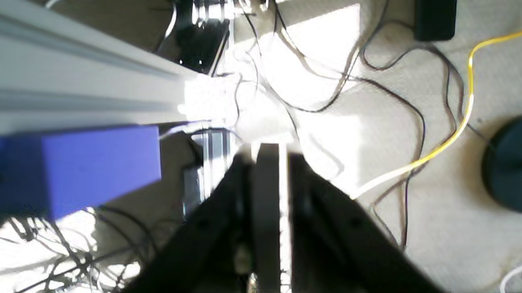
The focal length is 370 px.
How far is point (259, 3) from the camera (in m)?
0.758
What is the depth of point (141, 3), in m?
0.757
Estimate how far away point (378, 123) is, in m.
0.818
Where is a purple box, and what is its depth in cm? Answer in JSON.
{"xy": [23, 170], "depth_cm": 16.6}
